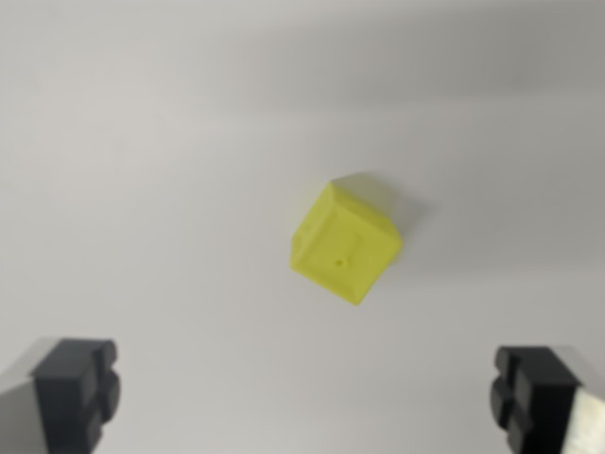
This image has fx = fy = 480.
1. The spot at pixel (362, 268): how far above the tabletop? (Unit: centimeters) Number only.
5.4
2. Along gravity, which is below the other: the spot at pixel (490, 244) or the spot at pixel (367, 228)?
spot at pixel (490, 244)
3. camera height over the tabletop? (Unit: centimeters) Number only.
33.8
